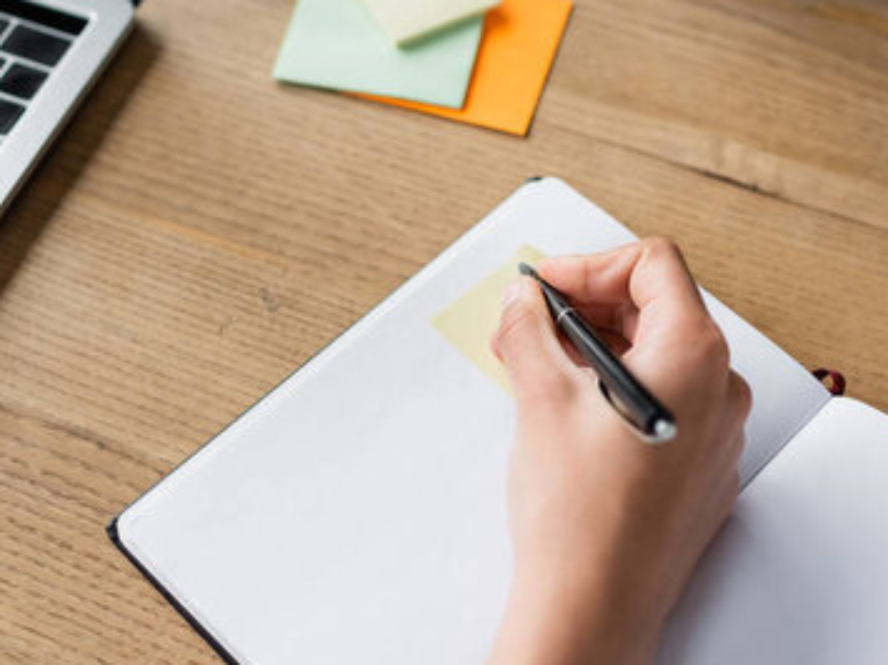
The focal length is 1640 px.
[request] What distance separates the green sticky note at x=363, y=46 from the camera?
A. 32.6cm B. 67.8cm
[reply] B
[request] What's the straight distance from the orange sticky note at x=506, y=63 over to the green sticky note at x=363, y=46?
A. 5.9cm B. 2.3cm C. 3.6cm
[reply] A
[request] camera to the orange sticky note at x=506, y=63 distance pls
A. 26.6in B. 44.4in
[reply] A
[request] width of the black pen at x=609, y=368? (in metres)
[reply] 0.010m.
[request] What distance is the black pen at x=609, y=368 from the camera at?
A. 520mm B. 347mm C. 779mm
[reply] A
